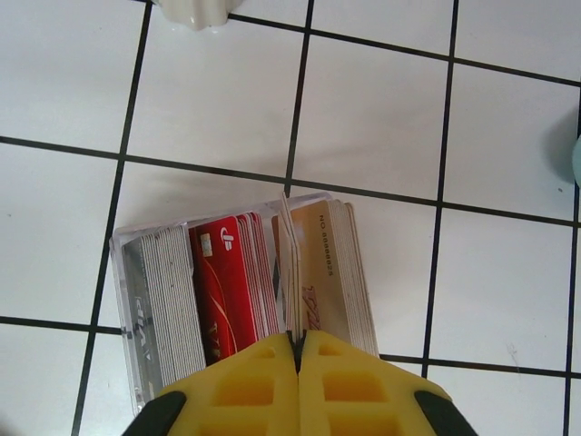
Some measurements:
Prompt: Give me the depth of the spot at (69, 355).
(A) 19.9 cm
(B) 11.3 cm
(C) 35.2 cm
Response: A

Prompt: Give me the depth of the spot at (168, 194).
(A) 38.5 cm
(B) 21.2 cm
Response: B

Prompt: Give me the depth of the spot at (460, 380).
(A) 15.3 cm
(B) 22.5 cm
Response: B

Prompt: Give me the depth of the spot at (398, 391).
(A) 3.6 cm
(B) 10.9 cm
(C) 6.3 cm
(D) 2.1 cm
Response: C

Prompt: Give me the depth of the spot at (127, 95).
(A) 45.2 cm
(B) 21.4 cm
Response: B

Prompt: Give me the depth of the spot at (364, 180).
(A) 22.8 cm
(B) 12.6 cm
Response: A

